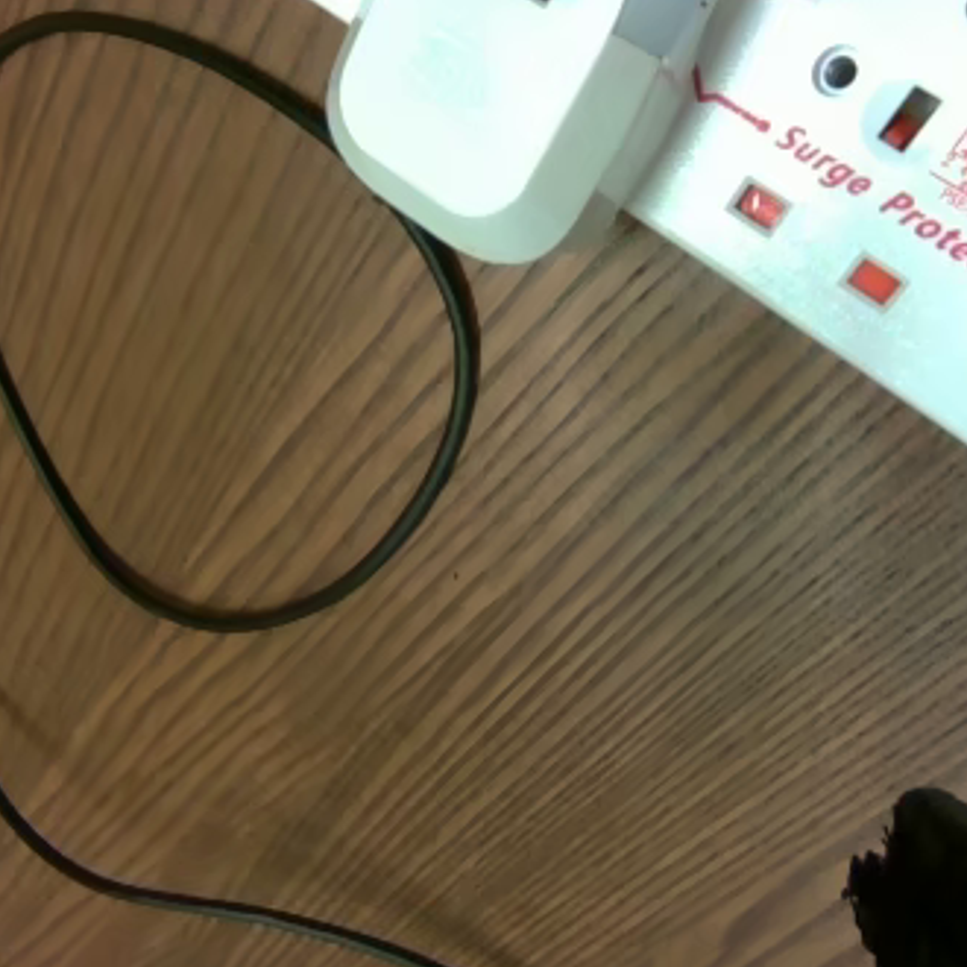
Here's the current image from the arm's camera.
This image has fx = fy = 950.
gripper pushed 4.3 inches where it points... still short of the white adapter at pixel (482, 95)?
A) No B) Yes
A)
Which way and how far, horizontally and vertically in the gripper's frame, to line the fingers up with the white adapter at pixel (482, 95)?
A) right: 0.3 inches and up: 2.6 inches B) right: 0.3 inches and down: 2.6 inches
A)
